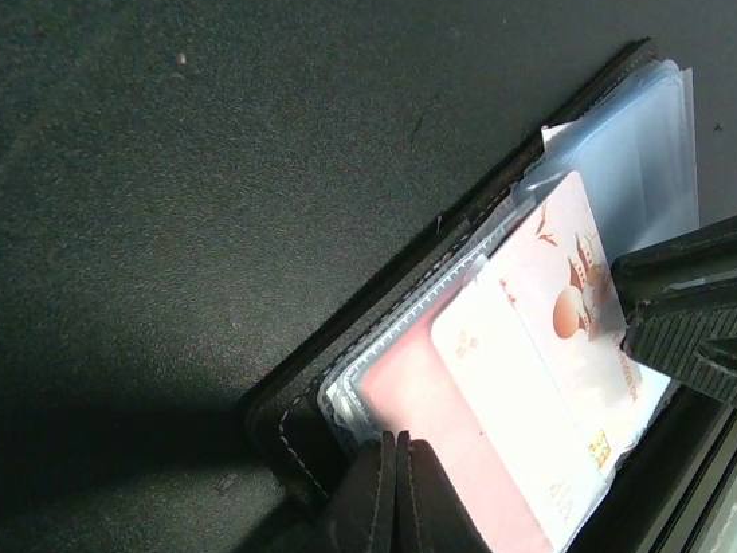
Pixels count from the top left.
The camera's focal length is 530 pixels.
Assess if the spot at pixel (465, 376) is at a larger distance from the camera than the spot at pixel (193, 149). Reply YES or NO.
YES

camera distance: the spot at pixel (207, 167) less than the spot at pixel (423, 197)? Reply YES or NO.
YES

Distance of the spot at pixel (192, 348) relative to the spot at pixel (216, 316)?
About 0.2 inches

Which is further off, the spot at pixel (462, 8) or the spot at pixel (216, 316)?
The spot at pixel (462, 8)

The spot at pixel (465, 376) from the spot at pixel (193, 149), distance?
About 2.6 inches

